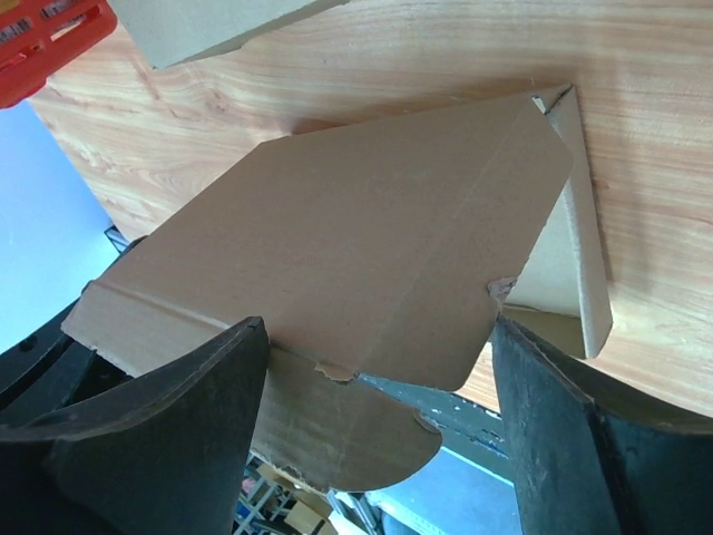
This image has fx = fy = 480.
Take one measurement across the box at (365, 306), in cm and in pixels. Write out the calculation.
True size ≈ 23.6 cm
Edges: (102, 354), (602, 263)
Size in pixels = √((602 − 102)² + (354 − 263)²) = 508 px
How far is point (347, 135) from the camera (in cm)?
26.0
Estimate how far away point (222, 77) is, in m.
0.339
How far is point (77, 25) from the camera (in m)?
0.339
